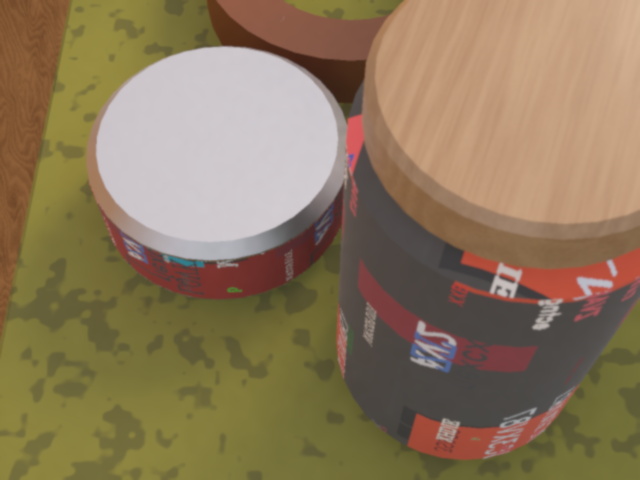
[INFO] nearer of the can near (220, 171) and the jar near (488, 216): The jar
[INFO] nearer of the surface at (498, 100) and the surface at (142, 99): The surface at (498, 100)
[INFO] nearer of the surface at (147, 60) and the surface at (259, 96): The surface at (259, 96)
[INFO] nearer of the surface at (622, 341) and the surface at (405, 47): The surface at (405, 47)
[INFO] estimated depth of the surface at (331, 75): 32 centimetres
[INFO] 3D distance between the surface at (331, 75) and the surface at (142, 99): 7 centimetres
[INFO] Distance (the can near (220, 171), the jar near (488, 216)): 14 centimetres
